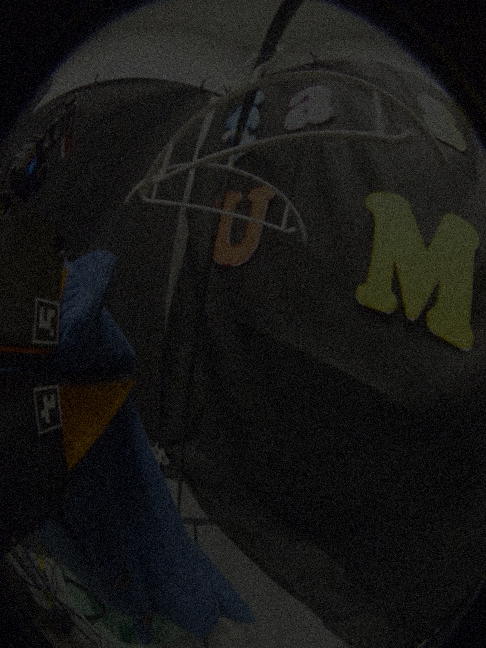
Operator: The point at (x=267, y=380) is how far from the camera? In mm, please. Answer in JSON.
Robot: {"result_mm": 736}
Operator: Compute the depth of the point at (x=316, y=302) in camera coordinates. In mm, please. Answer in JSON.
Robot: {"result_mm": 604}
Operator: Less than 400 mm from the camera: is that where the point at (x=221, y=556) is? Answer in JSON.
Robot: {"result": false}
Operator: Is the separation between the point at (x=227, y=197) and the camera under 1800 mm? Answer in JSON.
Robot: {"result": true}
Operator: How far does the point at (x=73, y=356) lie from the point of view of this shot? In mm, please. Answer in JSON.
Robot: {"result_mm": 83}
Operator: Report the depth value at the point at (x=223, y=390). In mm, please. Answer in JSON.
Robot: {"result_mm": 893}
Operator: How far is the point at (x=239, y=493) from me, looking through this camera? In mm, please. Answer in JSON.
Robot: {"result_mm": 922}
